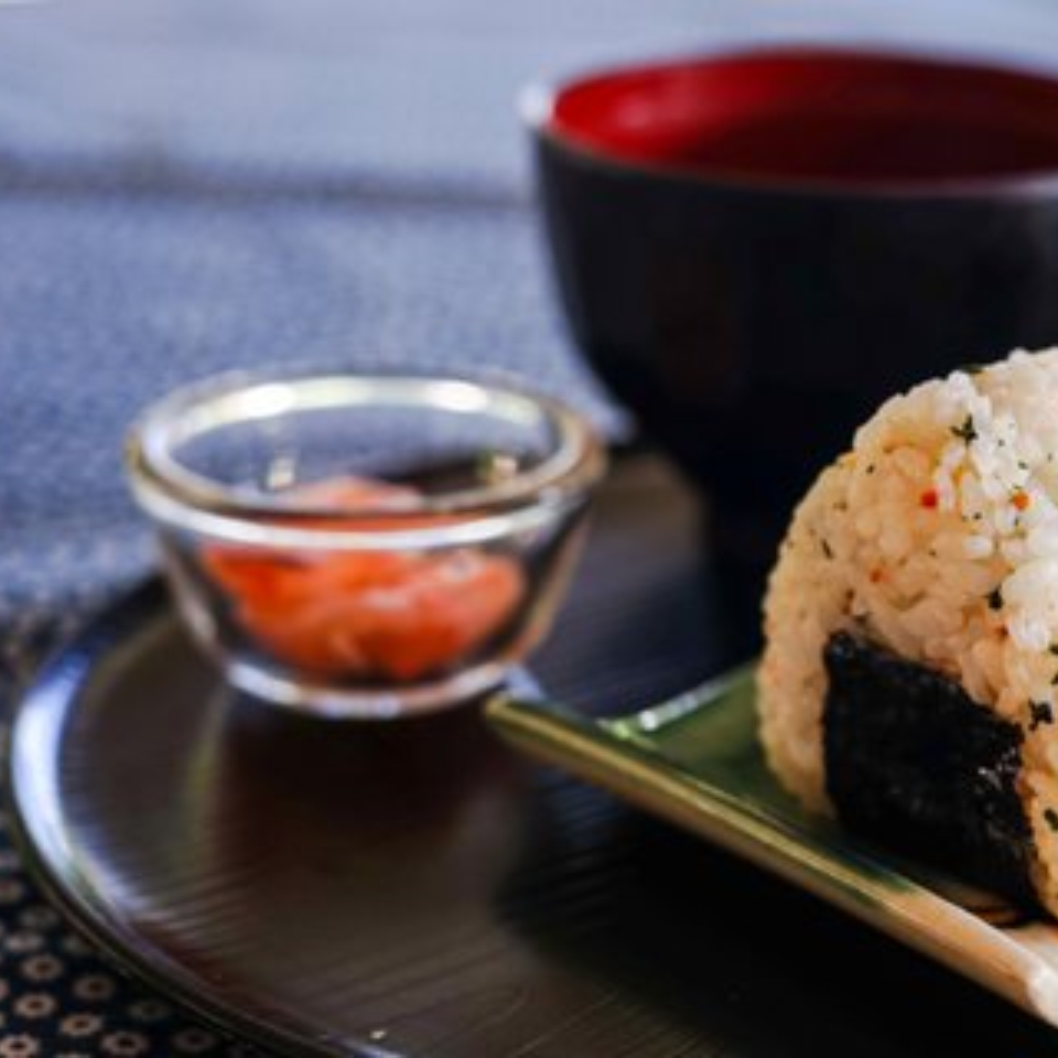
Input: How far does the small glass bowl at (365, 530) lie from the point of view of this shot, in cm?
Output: 52.7 cm.
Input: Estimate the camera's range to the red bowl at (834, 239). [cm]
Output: 54.5 cm.
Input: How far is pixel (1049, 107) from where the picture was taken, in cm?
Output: 61.7 cm.
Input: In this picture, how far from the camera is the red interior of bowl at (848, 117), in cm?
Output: 63.1 cm.
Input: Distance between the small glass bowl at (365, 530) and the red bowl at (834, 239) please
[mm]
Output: 89 mm.
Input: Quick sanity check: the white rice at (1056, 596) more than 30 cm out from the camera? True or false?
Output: True.
